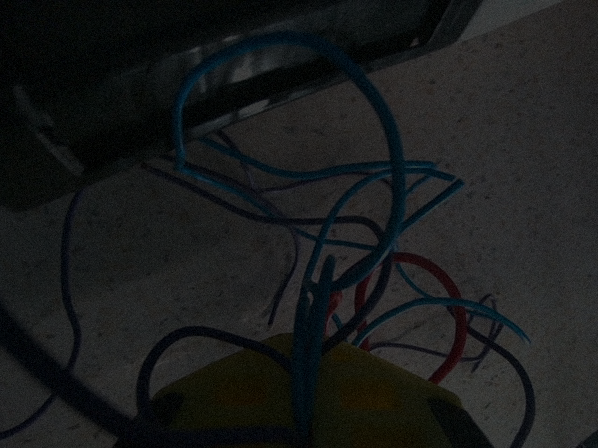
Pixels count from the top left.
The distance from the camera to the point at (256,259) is 128 mm.
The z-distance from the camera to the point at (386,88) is 134 mm.
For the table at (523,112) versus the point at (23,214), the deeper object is the table at (523,112).
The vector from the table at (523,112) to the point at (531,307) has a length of 110 mm.
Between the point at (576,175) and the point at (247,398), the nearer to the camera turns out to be the point at (247,398).
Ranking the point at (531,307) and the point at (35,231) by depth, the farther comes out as the point at (531,307).
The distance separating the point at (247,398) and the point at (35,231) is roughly 76 mm.
